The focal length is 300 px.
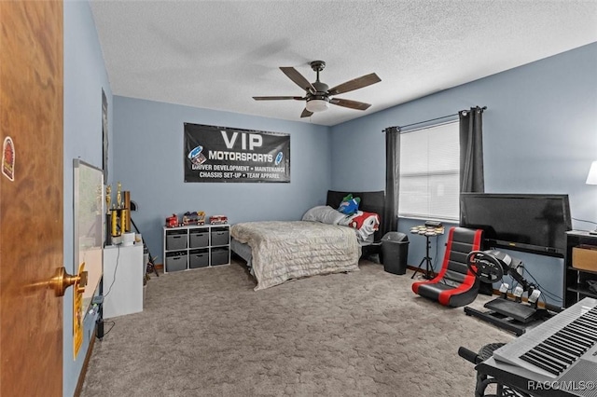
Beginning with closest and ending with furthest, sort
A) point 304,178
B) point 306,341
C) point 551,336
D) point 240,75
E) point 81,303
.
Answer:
point 551,336 < point 81,303 < point 306,341 < point 240,75 < point 304,178

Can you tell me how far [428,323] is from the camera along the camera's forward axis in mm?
2777

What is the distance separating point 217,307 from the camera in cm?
316

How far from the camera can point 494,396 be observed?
967mm

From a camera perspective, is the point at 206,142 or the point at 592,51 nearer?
the point at 592,51

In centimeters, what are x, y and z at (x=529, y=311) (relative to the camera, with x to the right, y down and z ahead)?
(215, 106, 276)

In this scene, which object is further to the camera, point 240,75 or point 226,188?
point 226,188

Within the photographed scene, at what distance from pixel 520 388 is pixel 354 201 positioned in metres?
4.67

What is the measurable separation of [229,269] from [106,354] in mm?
2407

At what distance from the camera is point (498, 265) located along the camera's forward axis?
8.68 ft

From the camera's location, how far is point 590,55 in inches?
112

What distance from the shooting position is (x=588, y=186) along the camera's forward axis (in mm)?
2887

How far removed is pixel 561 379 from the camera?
65 centimetres

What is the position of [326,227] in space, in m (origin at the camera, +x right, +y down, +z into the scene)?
(0.45, 0.46, 4.69)

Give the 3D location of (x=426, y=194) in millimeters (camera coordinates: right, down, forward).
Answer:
(1948, -64, 4504)

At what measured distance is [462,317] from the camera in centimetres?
292

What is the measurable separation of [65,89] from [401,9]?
7.77 ft

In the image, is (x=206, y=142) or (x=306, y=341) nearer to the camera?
(x=306, y=341)

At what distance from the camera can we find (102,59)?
3053 millimetres

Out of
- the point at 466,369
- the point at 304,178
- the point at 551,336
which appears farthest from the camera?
the point at 304,178

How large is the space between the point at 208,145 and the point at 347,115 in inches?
102

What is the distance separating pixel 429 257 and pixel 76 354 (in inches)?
163

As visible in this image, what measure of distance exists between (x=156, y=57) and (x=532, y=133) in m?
4.16
